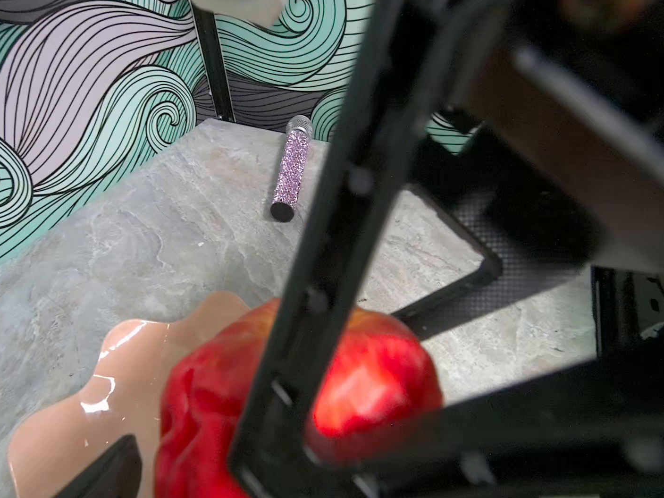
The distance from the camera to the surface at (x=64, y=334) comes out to 0.33 m.
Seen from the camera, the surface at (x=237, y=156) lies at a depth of 0.59 m.
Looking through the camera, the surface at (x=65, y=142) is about 0.47 m away.
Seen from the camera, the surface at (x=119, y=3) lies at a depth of 0.50 m.
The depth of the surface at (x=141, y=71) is 0.57 m.
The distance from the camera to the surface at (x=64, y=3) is 0.43 m.
